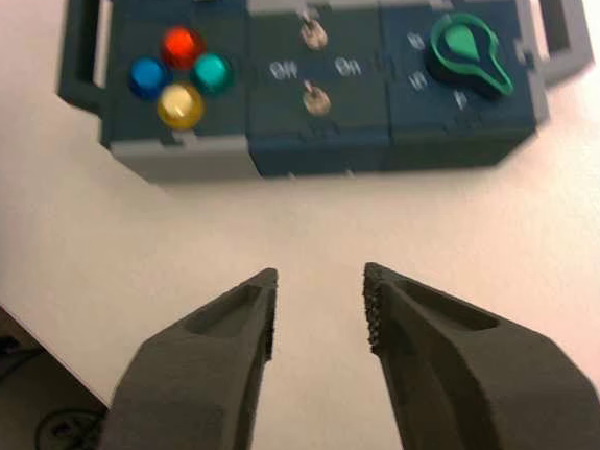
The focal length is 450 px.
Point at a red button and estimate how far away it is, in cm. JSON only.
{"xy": [183, 46], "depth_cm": 31.9}
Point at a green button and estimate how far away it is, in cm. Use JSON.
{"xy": [211, 73], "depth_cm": 31.3}
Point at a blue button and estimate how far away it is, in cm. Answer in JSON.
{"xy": [149, 73], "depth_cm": 31.7}
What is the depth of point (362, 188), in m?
0.384
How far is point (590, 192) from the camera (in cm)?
36.9
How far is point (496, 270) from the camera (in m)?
0.360
